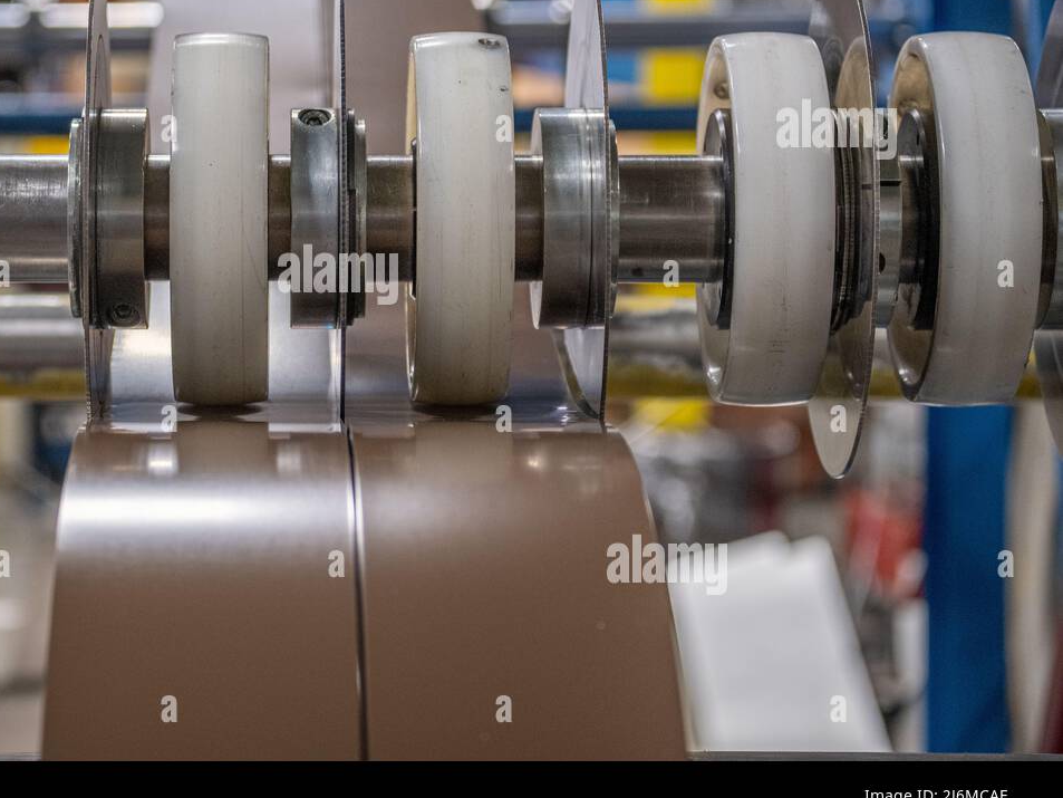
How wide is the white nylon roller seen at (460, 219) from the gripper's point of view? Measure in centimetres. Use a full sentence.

Edge to edge, the white nylon roller seen at (460, 219) spans 4.1 centimetres.

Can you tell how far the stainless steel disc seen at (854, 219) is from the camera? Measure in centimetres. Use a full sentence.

The stainless steel disc seen at (854, 219) is at a depth of 87.0 centimetres.

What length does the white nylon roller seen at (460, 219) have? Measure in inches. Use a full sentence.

In the real world, the longest dimension of the white nylon roller seen at (460, 219) is about 6.2 inches.

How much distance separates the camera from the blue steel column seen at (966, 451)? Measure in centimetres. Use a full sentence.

The blue steel column seen at (966, 451) appears at a camera distance of 125.5 centimetres.

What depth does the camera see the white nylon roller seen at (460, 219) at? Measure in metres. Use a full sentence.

The white nylon roller seen at (460, 219) is at a depth of 0.855 metres.

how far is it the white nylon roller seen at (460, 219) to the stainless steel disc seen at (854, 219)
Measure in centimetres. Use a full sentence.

The direct distance between the white nylon roller seen at (460, 219) and the stainless steel disc seen at (854, 219) works out to 17.3 centimetres.

